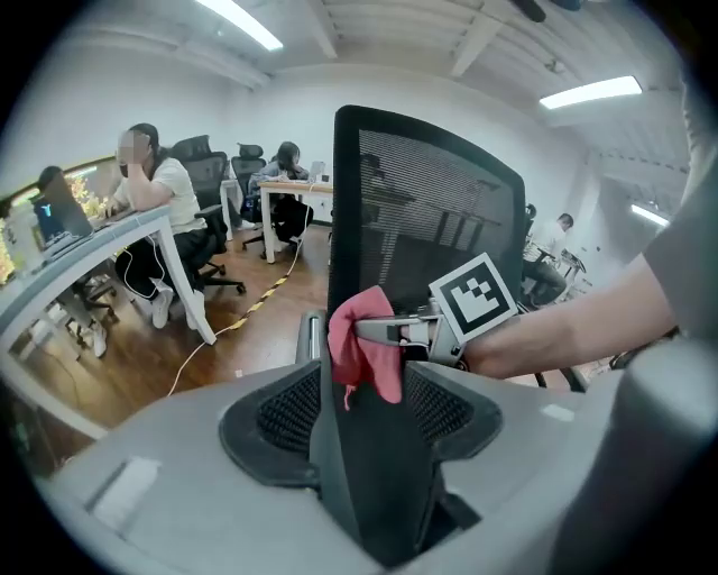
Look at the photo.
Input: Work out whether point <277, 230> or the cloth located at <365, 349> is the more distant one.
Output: point <277, 230>
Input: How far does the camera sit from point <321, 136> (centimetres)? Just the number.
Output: 199.2
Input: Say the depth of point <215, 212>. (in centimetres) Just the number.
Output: 71.0
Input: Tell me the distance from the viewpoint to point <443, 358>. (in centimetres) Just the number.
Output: 15.2
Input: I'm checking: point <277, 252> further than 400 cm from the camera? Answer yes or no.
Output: No
